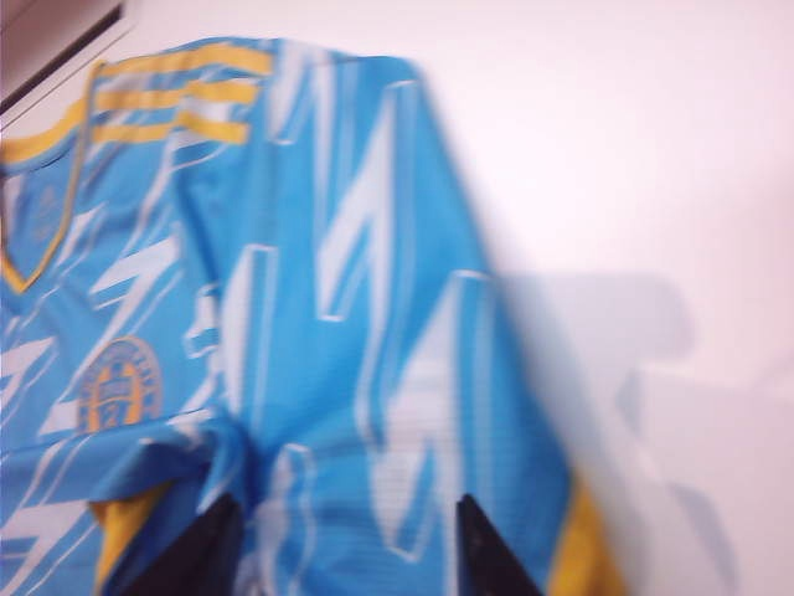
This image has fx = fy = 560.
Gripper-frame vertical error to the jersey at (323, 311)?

4.5 centimetres down

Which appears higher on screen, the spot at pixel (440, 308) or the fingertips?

the spot at pixel (440, 308)

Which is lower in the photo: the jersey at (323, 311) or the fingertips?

the fingertips

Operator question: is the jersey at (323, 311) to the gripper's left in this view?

yes

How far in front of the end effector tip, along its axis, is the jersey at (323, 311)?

13.2 centimetres

